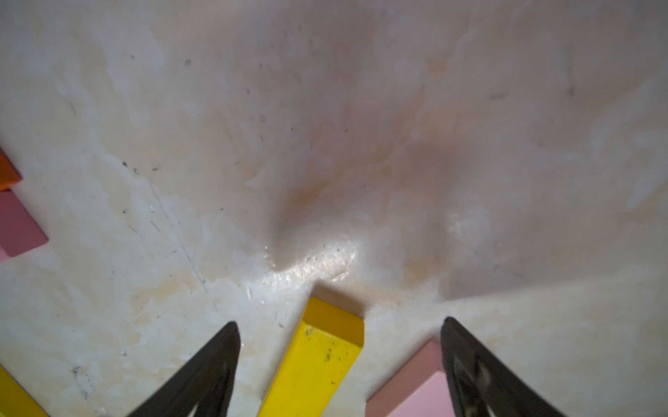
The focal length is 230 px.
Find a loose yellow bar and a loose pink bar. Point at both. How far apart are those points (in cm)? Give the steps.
Loose yellow bar: at (318, 364), depth ~ 10.8 cm
Loose pink bar: at (415, 382), depth ~ 10.7 cm
Offset across the image ~ 4.5 cm
Depth offset = 10.8 - 10.7 = 0.1 cm
Distance = sqrt(offset across the image**2 + depth offset**2) = sqrt(4.5**2 + 0.1**2) = 4.5 cm
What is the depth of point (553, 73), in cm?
7.7
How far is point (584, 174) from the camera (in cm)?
8.6
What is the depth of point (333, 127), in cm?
9.0
